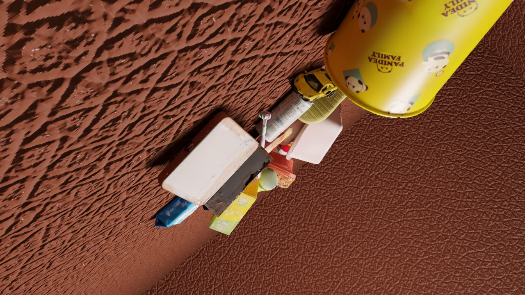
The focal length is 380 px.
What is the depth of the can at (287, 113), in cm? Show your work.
Endpoints: (259, 133), (300, 96)
True size ≈ 13.6 cm
Size in pixels = √((300 - 259)² + (133 - 96)²) = 55 px
Depth = focal length × true size / size in pixels = 380 × 13.6 / 55 = 94.0 cm
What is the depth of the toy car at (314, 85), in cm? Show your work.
Endpoints: (296, 92), (327, 72)
True size ≈ 8.2 cm
Size in pixels = √((327 - 296)² + (92 - 72)²) = 37 px
Depth = focal length × true size / size in pixels = 380 × 8.2 / 37 = 84.2 cm
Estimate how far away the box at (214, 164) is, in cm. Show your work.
Endpoints: (245, 130), (180, 198)
True size ≈ 19.4 cm
Size in pixels = √((245 - 180)² + (198 - 130)²) = 94 px
Depth = focal length × true size / size in pixels = 380 × 19.4 / 94 = 78.4 cm
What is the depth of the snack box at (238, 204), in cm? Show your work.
Endpoints: (260, 174), (216, 231)
True size ≈ 21.4 cm
Size in pixels = √((260 - 216)² + (231 - 174)²) = 72 px
Depth = focal length × true size / size in pixels = 380 × 21.4 / 72 = 112.9 cm
